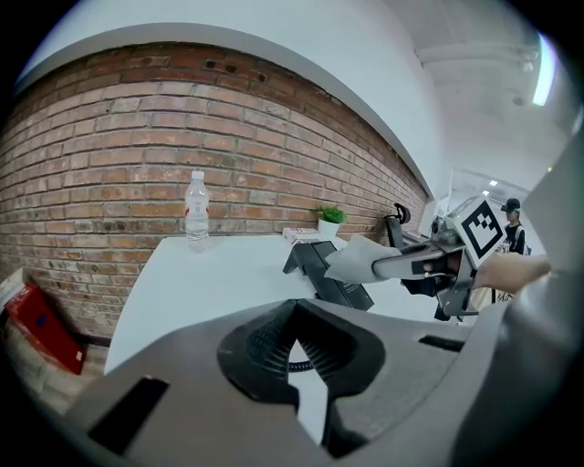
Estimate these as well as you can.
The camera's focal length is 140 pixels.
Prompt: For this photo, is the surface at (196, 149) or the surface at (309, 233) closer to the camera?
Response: the surface at (196, 149)

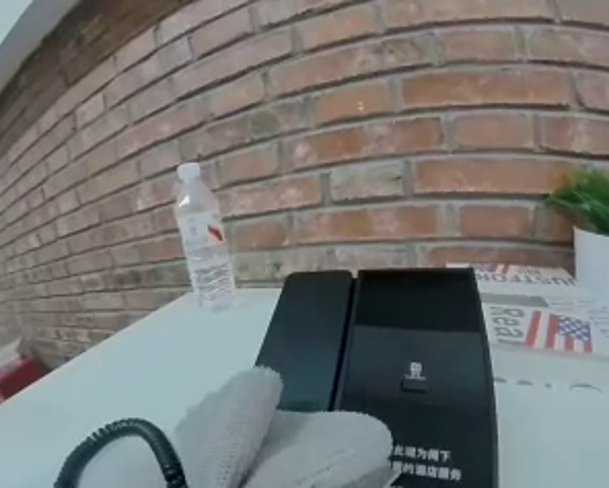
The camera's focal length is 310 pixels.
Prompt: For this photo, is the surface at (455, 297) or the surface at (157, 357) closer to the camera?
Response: the surface at (455, 297)

